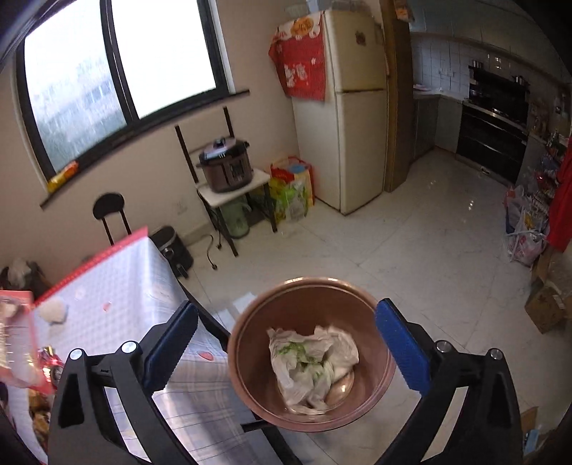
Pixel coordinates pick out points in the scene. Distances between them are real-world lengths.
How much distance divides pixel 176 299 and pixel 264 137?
1.419m

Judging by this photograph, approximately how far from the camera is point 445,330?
820 mm

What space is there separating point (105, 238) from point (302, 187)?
4.625 feet

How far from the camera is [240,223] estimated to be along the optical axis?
4.836 feet

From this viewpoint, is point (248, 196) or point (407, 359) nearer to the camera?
point (407, 359)

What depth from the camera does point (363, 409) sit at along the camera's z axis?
211mm

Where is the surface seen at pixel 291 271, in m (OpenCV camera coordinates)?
(0.041, 0.193, 1.274)

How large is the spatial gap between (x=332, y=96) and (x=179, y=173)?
1048 mm

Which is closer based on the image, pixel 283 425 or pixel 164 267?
pixel 283 425

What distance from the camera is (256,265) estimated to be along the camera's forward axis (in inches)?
52.93

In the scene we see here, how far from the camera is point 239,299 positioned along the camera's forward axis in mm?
1187

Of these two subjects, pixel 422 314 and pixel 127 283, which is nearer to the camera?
pixel 127 283

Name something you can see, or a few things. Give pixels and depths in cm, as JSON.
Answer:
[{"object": "small black bin", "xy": [172, 250], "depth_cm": 125.3}, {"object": "fridge", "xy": [354, 107], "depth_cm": 104.5}, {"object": "pressure cooker", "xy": [225, 165], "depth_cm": 104.9}, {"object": "brown round bin", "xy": [250, 358], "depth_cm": 32.9}, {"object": "crumpled white plastic bag", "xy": [311, 365], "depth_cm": 33.2}]

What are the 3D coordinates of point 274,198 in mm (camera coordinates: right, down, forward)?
(-65, -268, 1460)

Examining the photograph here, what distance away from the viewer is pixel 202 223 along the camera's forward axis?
1585mm

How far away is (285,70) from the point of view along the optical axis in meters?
1.134

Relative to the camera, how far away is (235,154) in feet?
3.449

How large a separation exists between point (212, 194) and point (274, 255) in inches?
20.81
